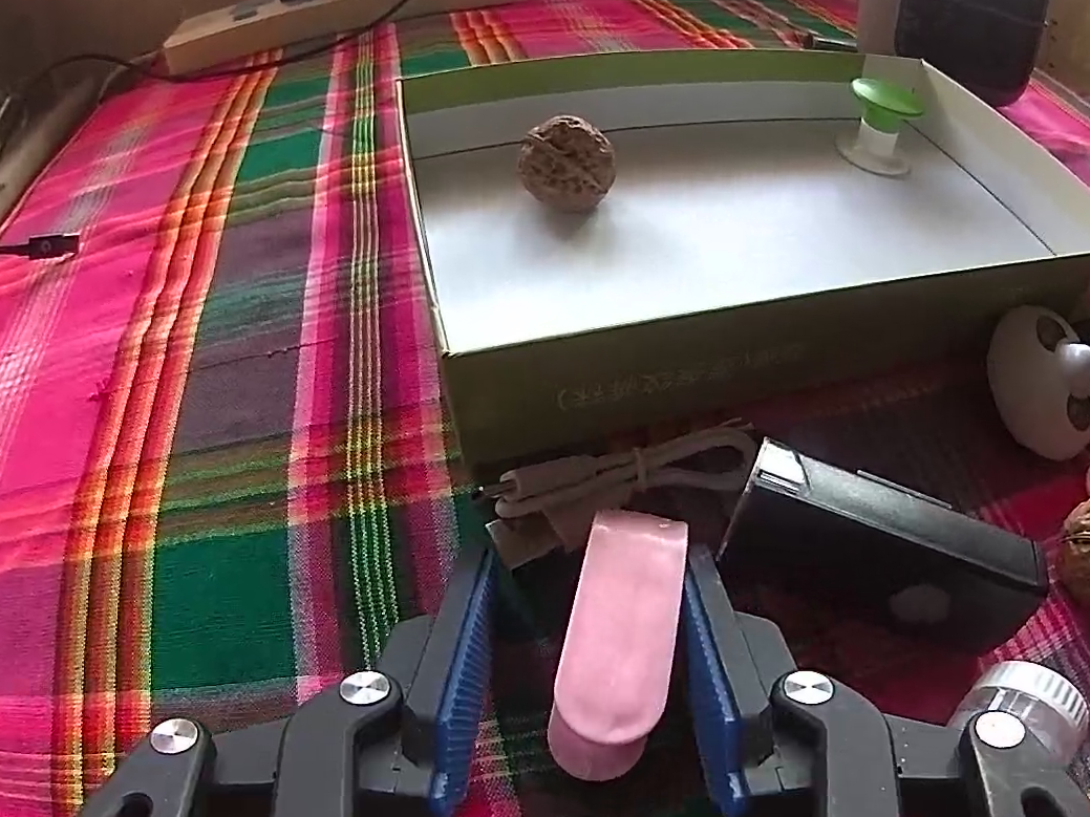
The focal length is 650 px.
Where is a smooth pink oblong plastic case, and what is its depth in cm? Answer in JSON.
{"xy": [621, 639], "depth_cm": 9.8}
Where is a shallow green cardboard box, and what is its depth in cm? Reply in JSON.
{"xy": [752, 340], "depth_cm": 13.6}
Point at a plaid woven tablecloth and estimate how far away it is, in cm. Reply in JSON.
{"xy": [186, 508], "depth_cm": 13.6}
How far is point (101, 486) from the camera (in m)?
0.14
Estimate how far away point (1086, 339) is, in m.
0.18
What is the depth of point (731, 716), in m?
0.07
